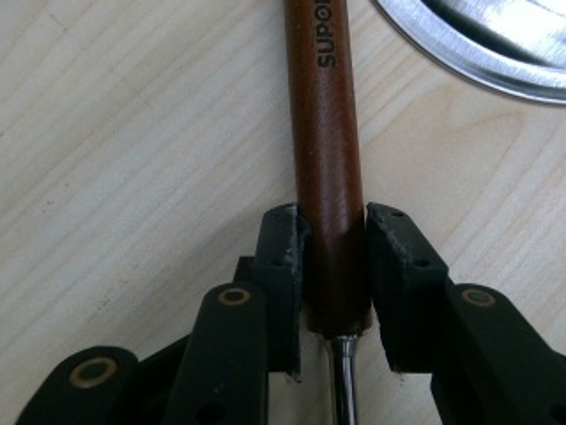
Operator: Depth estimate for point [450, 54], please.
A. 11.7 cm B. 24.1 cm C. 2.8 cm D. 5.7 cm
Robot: A.
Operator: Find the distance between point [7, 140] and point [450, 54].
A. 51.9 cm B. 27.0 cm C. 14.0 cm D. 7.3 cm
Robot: C.
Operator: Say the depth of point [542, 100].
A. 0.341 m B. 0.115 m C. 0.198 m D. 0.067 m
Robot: B.
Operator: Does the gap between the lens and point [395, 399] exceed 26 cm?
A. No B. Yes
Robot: A.
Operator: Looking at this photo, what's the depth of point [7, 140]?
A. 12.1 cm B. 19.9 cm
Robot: A.
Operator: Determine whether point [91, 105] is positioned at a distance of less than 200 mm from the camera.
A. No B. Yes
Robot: B.
